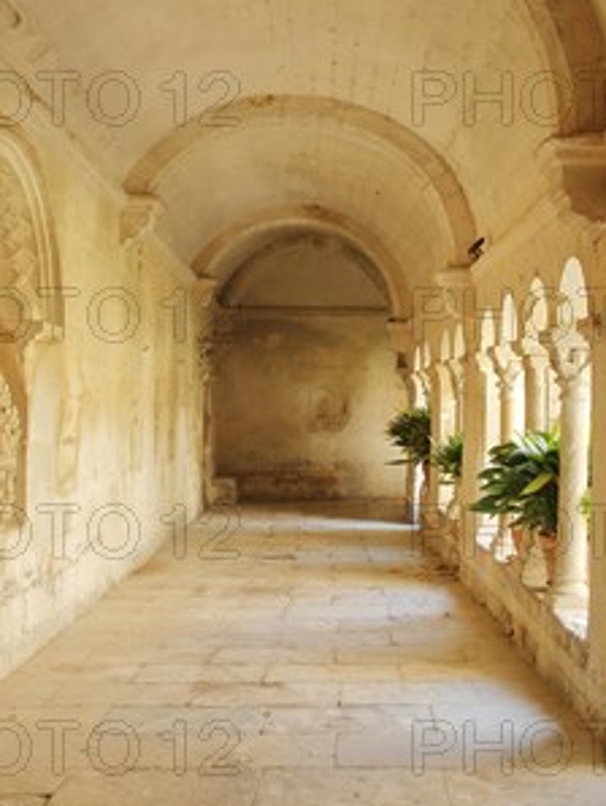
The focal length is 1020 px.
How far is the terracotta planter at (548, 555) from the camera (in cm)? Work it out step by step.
Endpoints: (547, 533), (547, 585)
Physical size ~ 31.2 cm
Size in the image = 585 - 533 = 52 px
Depth = focal length * physical size / size in the image = 1020 * 31.2 / 52 = 612.0 cm
